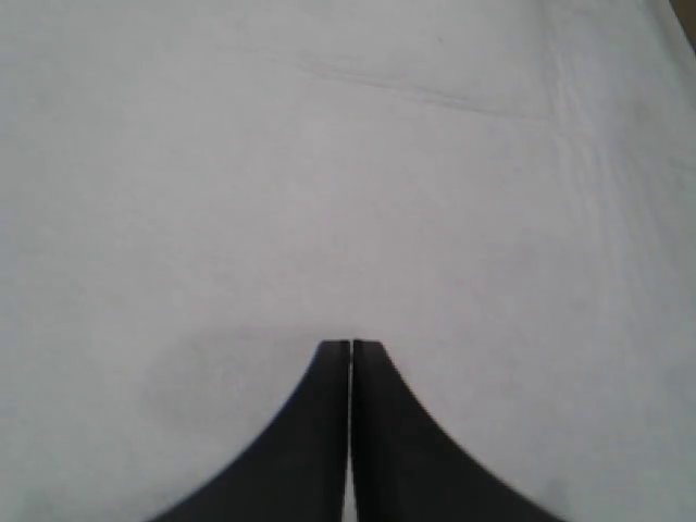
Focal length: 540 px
Input: Range to the surface at (x=240, y=331)?
Output: 0.199 meters.
Input: Give the 3D distance separating the surface at (x=616, y=15) and the surface at (x=587, y=362).
Output: 0.280 meters.
Input: How far away does the surface at (x=616, y=15) sit from the point where this was shot?
Output: 0.385 meters.
Input: How far off is the surface at (x=653, y=116) from the surface at (x=274, y=61)?
Output: 0.228 meters.
